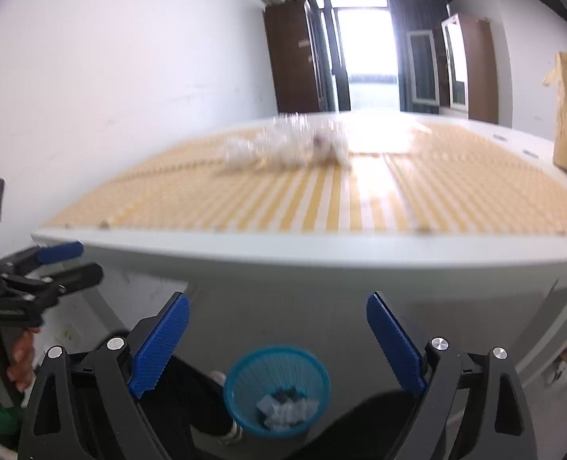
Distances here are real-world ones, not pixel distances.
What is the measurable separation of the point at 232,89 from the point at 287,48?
110.0 centimetres

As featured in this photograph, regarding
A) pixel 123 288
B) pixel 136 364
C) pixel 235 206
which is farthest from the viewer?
pixel 123 288

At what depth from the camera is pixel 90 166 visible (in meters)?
0.60

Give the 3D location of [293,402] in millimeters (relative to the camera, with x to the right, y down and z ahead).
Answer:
(34, 533, 613)

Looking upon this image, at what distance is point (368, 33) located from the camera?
2.53 meters

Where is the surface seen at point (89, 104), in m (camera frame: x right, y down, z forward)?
(-0.657, -0.432, 0.542)

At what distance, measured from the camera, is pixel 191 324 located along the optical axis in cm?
102.2

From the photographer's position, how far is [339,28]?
8.341ft

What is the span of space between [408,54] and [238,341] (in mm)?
3648

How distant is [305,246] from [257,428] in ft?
1.70

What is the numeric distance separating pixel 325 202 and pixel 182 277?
16.8 centimetres

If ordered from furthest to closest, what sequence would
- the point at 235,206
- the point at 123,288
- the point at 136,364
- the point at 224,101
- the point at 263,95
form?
the point at 263,95
the point at 224,101
the point at 123,288
the point at 235,206
the point at 136,364

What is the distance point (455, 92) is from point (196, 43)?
2.58 metres

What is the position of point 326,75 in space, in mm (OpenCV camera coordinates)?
(603, -2107, 2802)

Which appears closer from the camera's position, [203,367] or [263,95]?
[203,367]

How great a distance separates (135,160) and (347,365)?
111.9cm

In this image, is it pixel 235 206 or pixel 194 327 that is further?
pixel 194 327

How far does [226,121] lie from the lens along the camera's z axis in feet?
4.76

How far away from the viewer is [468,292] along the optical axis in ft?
0.50

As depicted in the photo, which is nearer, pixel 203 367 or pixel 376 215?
pixel 376 215

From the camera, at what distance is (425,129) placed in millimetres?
614

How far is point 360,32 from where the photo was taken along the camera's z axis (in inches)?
100.38

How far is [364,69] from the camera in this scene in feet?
9.52
